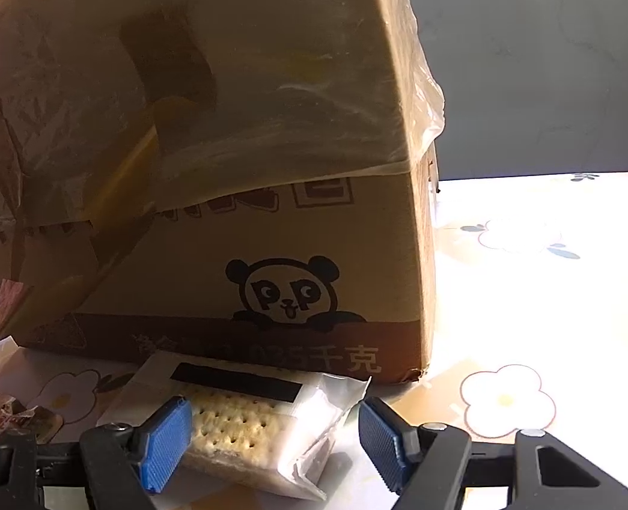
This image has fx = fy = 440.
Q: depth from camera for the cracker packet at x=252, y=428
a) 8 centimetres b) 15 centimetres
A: b
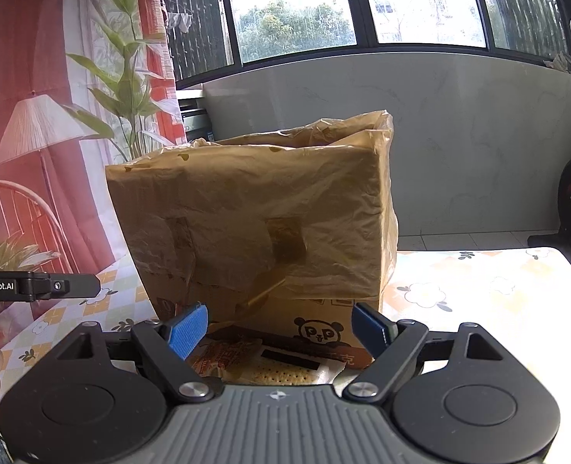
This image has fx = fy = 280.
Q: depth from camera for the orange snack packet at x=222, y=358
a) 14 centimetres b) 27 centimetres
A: b
